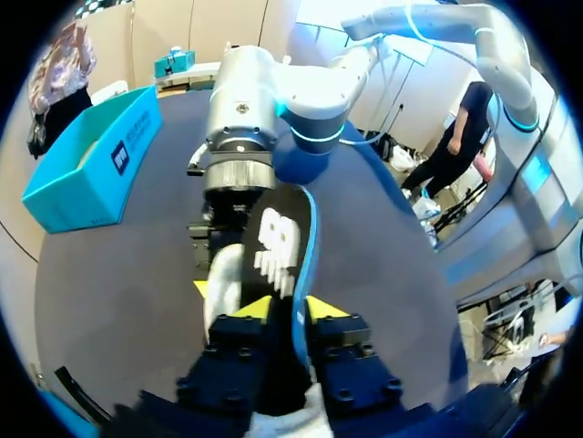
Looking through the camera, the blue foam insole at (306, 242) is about 128 mm away.
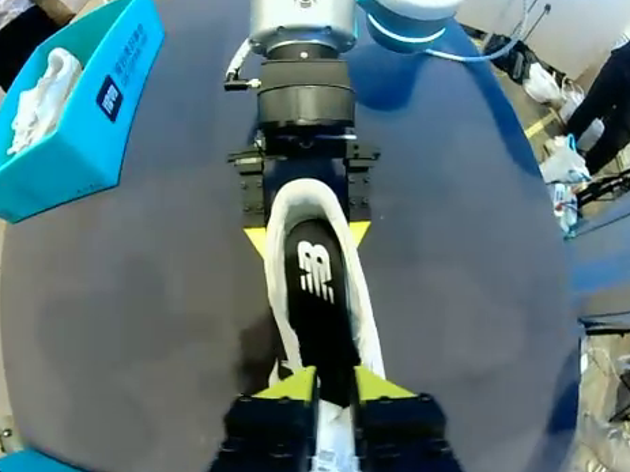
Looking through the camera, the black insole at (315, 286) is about 261 mm away.
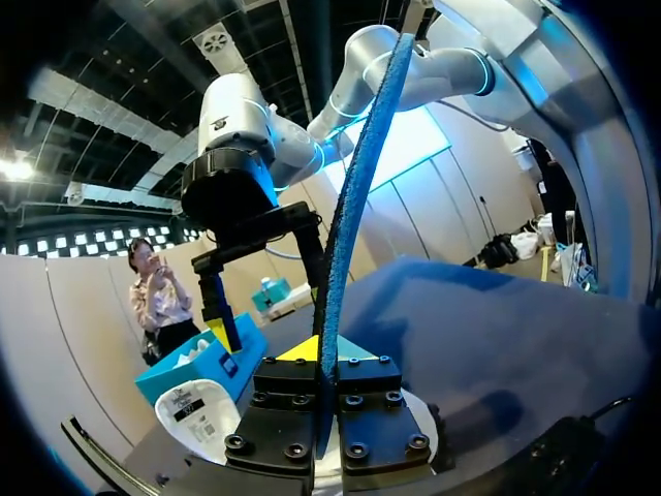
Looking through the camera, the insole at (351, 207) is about 71 mm away.
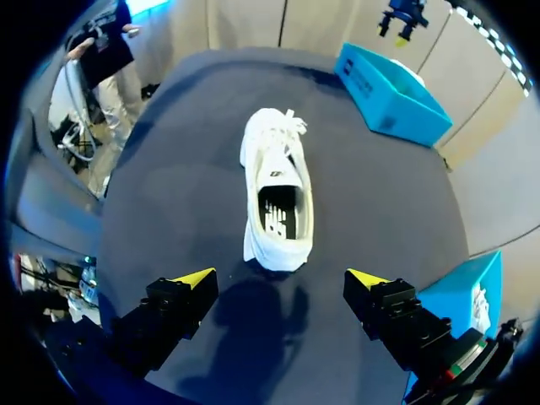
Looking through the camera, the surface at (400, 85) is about 497 mm away.
